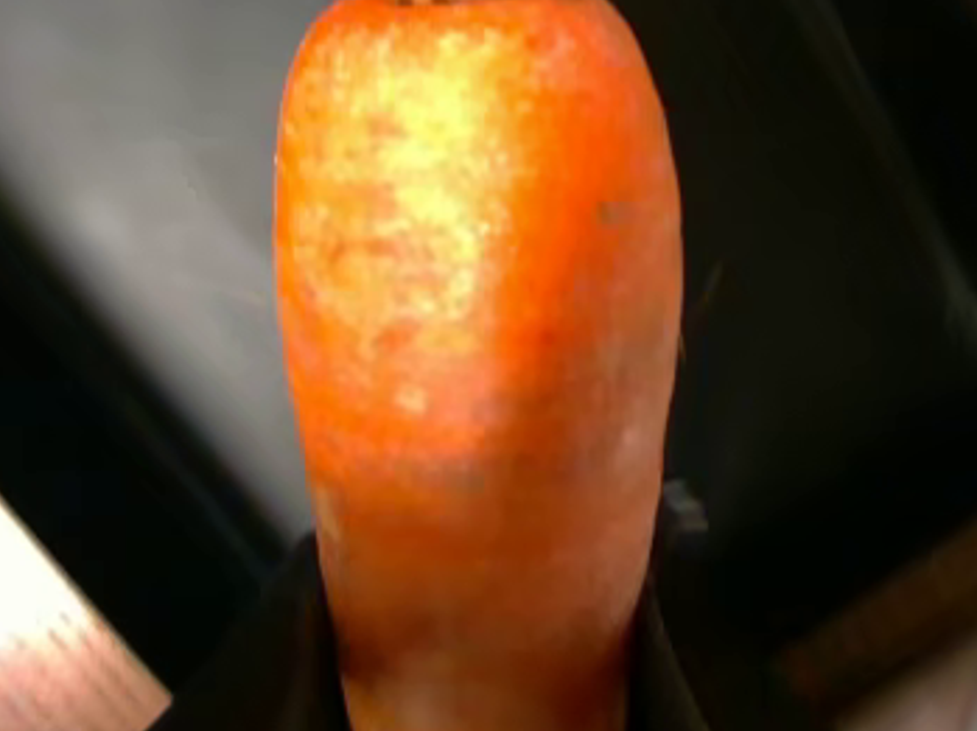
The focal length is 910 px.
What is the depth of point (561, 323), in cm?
6.6
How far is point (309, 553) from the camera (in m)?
0.085
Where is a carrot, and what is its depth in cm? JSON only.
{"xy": [474, 177], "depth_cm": 6.3}
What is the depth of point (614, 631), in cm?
7.8
